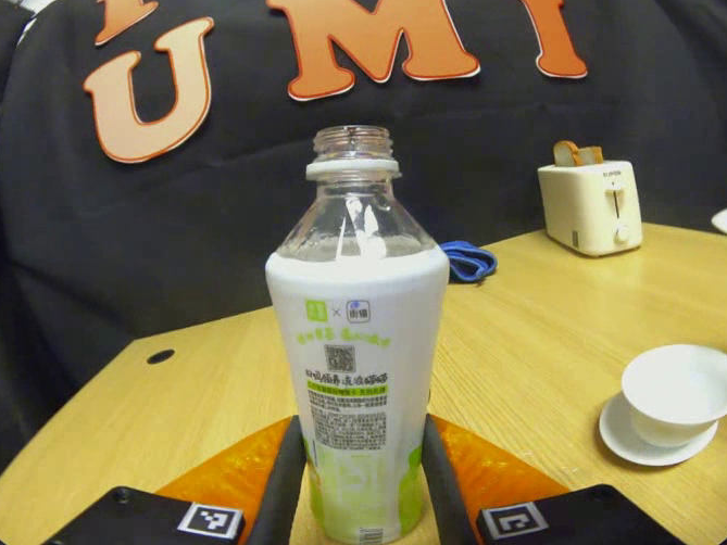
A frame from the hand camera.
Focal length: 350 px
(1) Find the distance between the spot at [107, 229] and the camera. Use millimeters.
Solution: Looks like 560 mm.
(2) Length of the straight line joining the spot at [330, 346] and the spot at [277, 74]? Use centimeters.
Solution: Best guess: 60.7 cm.
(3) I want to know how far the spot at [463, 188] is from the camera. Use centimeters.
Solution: It's 61.0 cm away.
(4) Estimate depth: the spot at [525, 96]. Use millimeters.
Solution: 547 mm or so.
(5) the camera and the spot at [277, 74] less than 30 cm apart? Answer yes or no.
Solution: no
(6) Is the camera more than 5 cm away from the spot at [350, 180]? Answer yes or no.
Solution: yes
